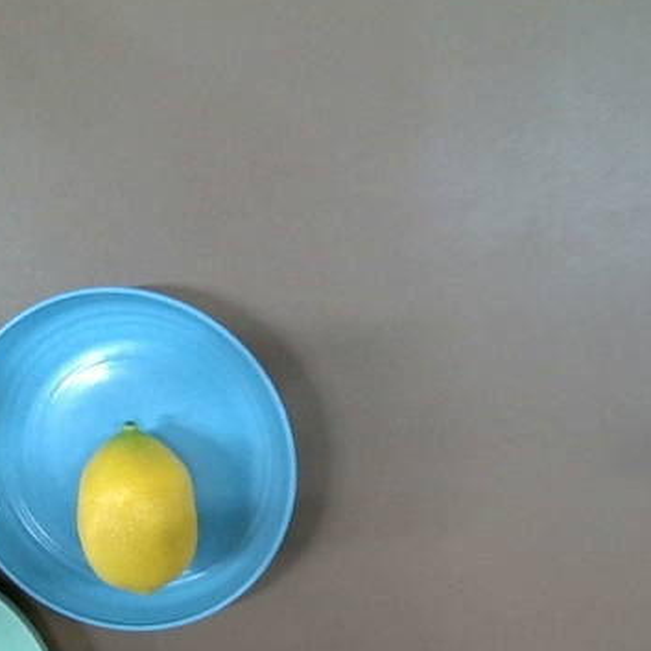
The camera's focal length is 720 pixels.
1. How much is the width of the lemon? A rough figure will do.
Maybe 6 cm.
